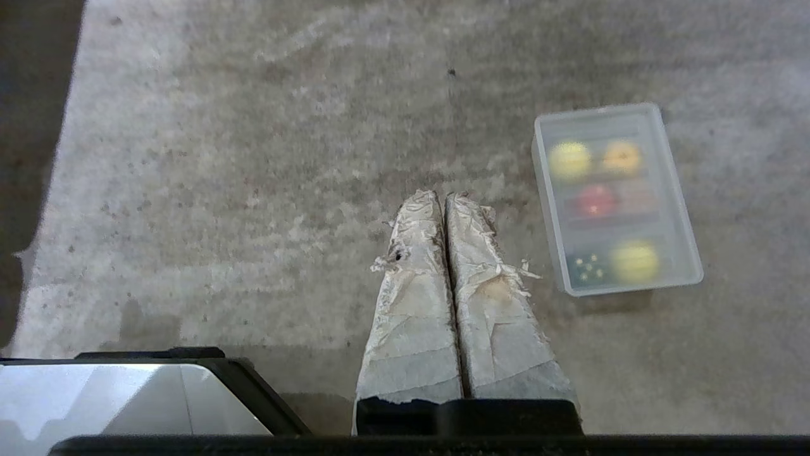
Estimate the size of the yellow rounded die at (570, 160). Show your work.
True size ≈ 6.5 cm
Endpoints: (548, 163), (590, 158)
Size in pixels = √((590 − 548)² + (163 − 158)²) = 42 px
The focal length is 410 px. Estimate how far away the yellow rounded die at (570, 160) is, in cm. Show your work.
Depth = focal length × true size ÷ size in pixels = 410 × 6.5 ÷ 42 = 63.5 cm
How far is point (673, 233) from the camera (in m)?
0.58
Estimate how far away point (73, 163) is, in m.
0.74
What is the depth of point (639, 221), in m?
0.60
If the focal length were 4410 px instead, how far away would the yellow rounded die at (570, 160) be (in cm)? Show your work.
Depth = focal length × true size ÷ size in pixels = 4410 × 6.5 ÷ 42 = 682.5 cm
